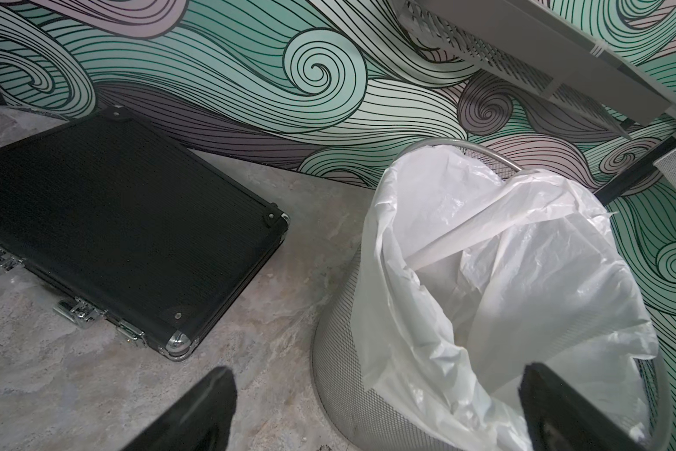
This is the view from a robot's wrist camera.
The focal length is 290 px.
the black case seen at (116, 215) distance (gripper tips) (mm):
387
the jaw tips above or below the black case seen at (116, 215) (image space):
below
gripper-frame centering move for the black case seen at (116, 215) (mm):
left by 301 / down by 69
